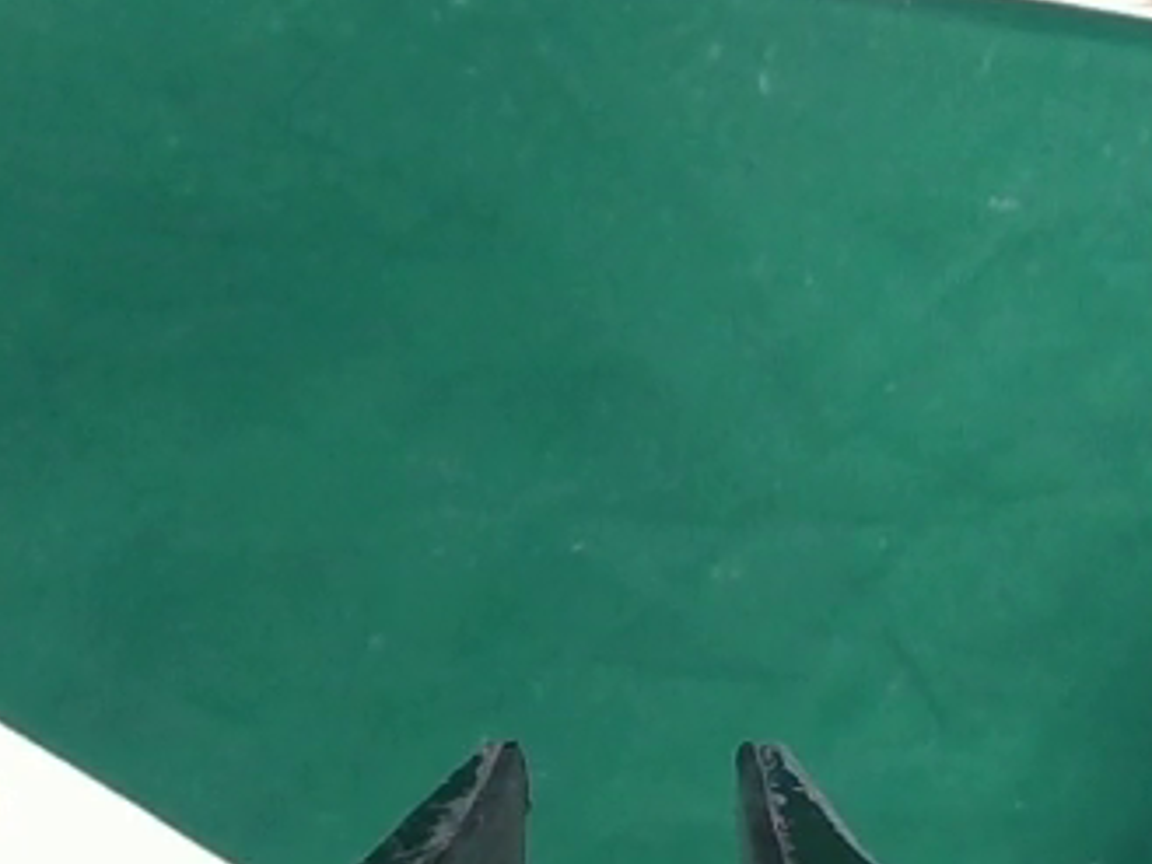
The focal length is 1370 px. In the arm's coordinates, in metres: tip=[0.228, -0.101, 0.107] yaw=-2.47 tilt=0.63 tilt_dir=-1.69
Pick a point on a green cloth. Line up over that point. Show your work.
Green cloth: pixel (208, 239)
Spot straight below the gripper: (385, 472)
Gap right in the image ≈ -0.023 m
Gap up in the image ≈ 0.040 m
Image right, in the arm's axes = (cos(yaw), sin(yaw)) = (cos(-2.47), sin(-2.47)) = (-0.783, -0.622)
Image up, in the arm's axes = (-sin(yaw), cos(yaw)) = (0.622, -0.783)
Move = gap right * image right + gap up * image up = -0.023 * (-0.783, -0.622) + 0.040 * (0.622, -0.783) = (0.043, -0.017) m
Goal = tip + move = (0.228, -0.101) + (0.043, -0.017) = (0.271, -0.118) m
Distance to move = sqrt(0.043^2 + (-0.017)^2) = 0.046 m
Lined up before moving (within 0.02 m)? 0.046 >= 0.02, so no
